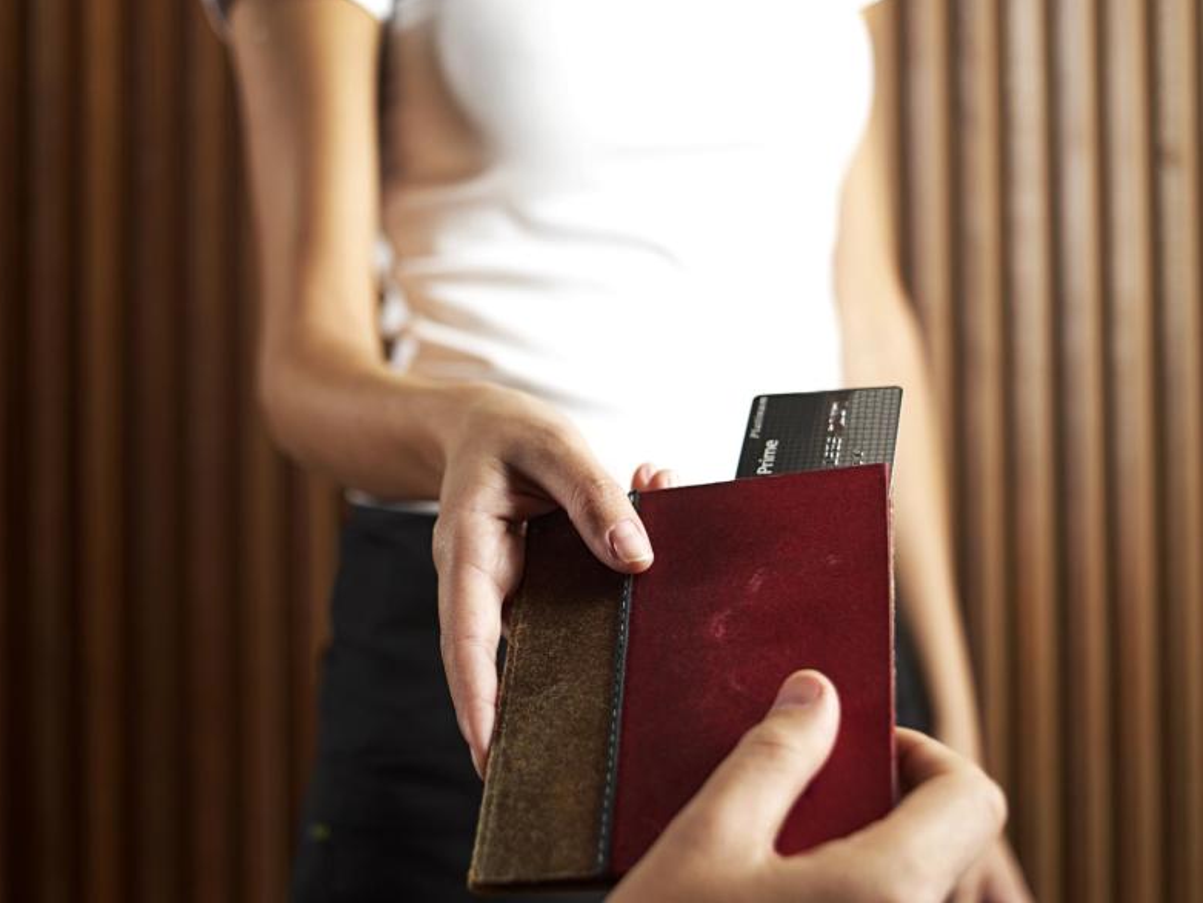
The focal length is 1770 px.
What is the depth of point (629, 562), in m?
0.563
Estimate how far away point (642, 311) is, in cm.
78.5
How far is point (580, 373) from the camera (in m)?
0.776
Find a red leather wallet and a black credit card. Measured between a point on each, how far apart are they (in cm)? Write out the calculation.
Red leather wallet: pixel (688, 671), depth ≈ 54.1 cm
Black credit card: pixel (820, 431), depth ≈ 61.5 cm
Gap in the image plane ≈ 9.1 cm
Depth gap = 61.5 - 54.1 = 7.4 cm
Total distance = √(gap in the image plane² + depth gap²) = √(9.1² + 7.4²) = 11.7 cm
